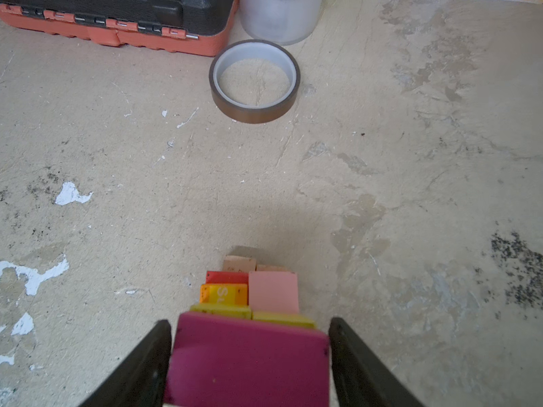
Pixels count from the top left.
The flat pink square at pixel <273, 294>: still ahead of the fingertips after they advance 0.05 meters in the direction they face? No.
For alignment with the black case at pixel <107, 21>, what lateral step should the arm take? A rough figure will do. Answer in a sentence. The TCP must translate sideways to align with the black case at pixel <107, 21>, by 0.14 meters to the left.
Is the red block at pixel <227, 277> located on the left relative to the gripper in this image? Yes.
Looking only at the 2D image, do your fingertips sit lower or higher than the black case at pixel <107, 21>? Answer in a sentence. In the 2D image, the fingertips appear lower than the black case at pixel <107, 21>.
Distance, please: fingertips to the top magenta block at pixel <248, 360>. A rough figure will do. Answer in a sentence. Measured from the fingertips, the top magenta block at pixel <248, 360> is 0.01 meters away.
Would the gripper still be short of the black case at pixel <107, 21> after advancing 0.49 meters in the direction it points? No.
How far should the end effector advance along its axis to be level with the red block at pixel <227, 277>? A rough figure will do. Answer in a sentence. In the pointing direction, the distance still to close between the jaws and the red block at pixel <227, 277> is 0.05 meters.
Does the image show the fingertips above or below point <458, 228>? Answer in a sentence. The fingertips appear below point <458, 228> in the image.
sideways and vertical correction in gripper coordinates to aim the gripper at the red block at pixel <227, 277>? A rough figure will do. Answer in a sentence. Aligning the claw with the red block at pixel <227, 277> in the gripper frame takes 0.01 meters to the left and 0.02 meters down.
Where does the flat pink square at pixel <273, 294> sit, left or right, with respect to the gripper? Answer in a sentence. From the hand's current position, the flat pink square at pixel <273, 294> is to the right.
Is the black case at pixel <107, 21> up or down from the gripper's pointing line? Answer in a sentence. In the tool frame, the vertical direction toward the black case at pixel <107, 21> is up.
